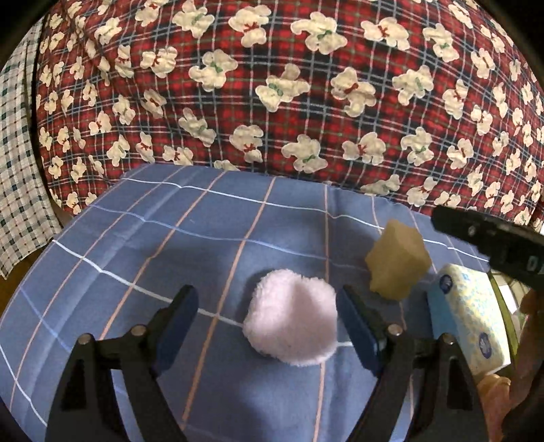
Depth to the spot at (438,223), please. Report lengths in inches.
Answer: 4.0
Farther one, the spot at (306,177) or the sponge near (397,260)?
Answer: spot at (306,177)
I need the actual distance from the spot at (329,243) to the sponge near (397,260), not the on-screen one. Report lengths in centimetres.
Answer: 8.9
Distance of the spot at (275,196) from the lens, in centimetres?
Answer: 30.5
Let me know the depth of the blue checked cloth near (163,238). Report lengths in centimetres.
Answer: 21.5
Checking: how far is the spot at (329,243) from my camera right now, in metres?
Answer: 0.234
